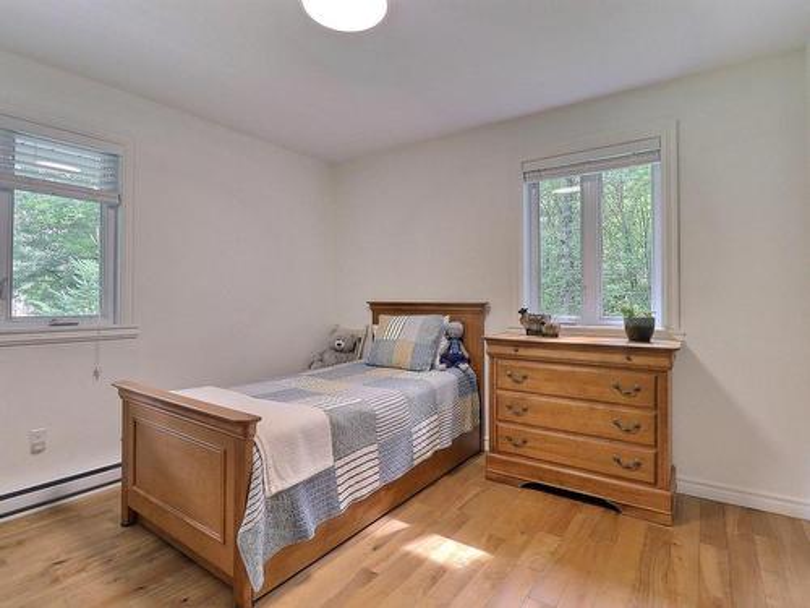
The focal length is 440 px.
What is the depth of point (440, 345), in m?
3.130
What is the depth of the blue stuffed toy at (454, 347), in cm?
316.0
